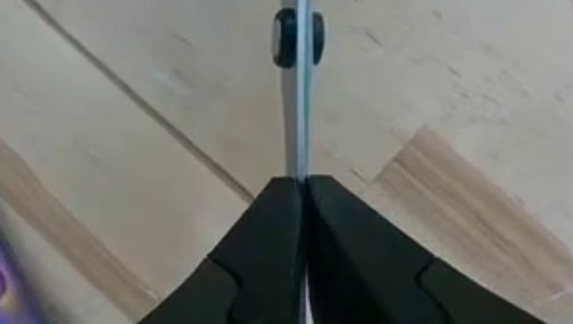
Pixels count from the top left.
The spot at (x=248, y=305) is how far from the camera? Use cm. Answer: 6.5 centimeters
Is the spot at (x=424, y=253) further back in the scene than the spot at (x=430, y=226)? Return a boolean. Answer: false
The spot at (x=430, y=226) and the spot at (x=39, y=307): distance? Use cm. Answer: 10.2 centimeters
